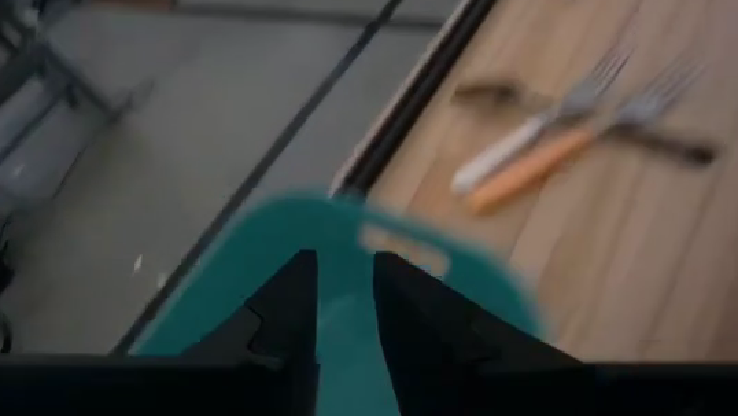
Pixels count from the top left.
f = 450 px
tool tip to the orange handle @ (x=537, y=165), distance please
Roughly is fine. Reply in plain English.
approx 293 millimeters
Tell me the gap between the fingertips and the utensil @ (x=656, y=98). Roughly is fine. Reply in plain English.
363 millimeters away.
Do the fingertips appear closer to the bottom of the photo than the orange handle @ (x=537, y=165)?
Yes.
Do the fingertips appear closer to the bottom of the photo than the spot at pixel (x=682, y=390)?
No.
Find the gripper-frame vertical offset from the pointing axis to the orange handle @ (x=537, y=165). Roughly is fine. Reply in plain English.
Shift 39 millimeters down.
